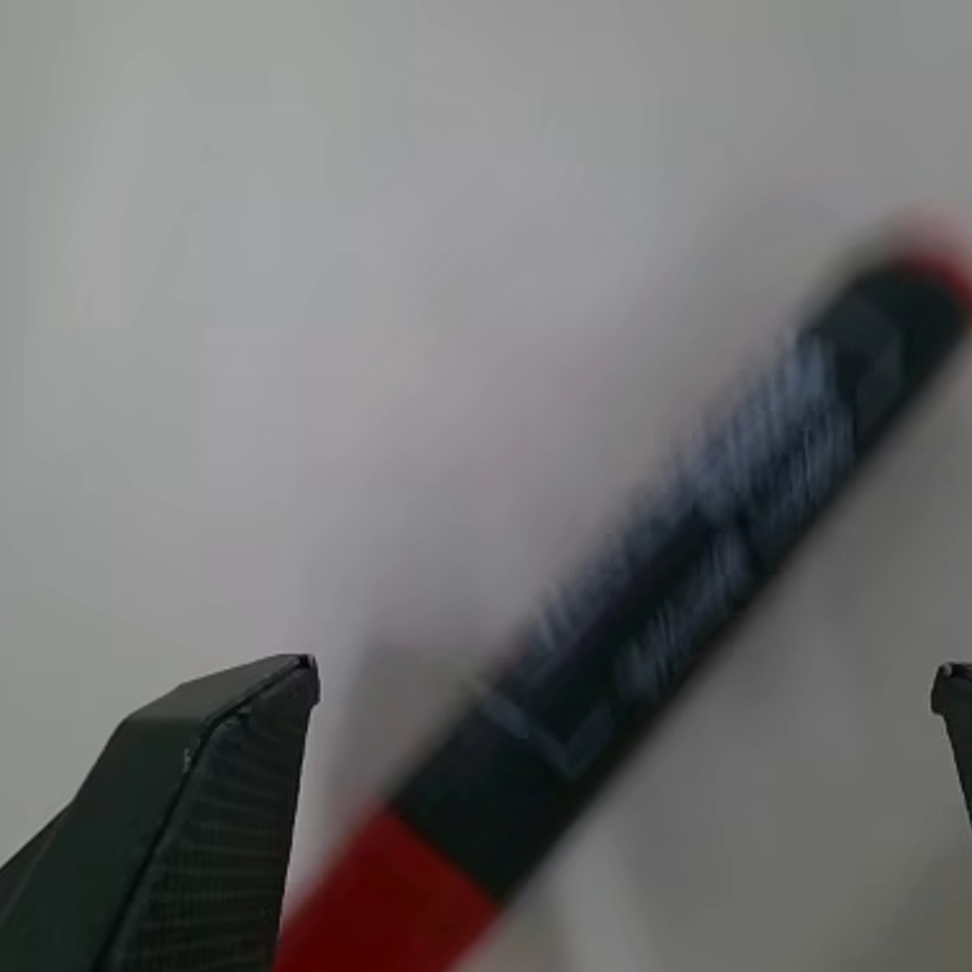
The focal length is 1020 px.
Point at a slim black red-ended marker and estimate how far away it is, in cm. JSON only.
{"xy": [439, 857], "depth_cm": 10.4}
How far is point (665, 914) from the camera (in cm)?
11.5
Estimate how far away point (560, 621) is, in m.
0.11
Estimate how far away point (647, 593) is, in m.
0.11
